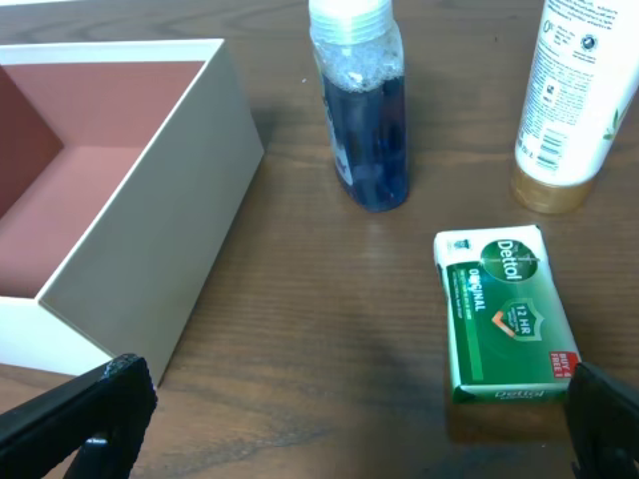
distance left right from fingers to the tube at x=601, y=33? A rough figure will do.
right by 4 inches
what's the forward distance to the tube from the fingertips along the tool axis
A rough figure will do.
about 5 inches
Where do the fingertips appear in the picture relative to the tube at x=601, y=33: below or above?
below
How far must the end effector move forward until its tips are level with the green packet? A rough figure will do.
about 3 inches
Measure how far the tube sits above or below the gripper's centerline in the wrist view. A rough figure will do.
up by 3 inches
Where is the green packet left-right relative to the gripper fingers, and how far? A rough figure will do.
right by 3 inches
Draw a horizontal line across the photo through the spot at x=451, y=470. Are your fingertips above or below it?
above
